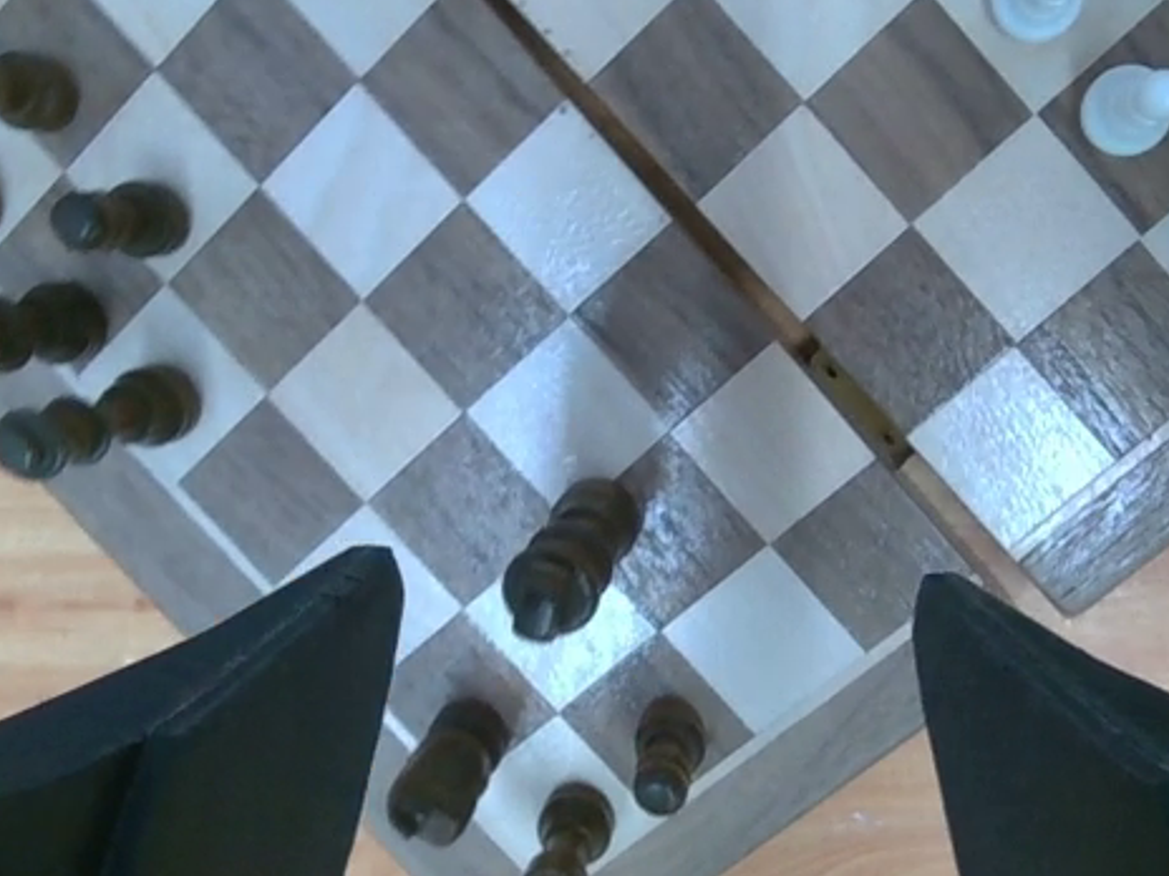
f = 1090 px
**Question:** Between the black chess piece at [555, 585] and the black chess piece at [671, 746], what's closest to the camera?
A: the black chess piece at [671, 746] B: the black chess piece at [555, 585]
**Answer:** B

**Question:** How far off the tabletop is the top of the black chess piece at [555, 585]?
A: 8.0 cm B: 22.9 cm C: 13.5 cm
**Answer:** A

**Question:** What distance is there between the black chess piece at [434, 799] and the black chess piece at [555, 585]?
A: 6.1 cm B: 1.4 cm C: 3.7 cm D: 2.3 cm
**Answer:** A

